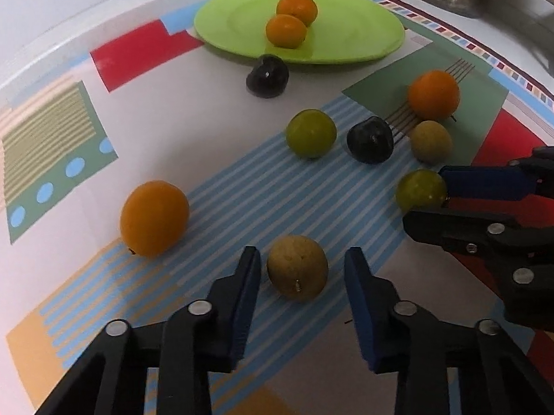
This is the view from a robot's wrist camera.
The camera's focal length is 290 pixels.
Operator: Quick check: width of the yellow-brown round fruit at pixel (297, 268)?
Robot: Around 2.5 centimetres
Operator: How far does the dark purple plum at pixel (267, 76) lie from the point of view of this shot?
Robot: Around 18.2 centimetres
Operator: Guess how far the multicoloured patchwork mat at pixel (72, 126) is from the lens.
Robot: Around 17.2 centimetres
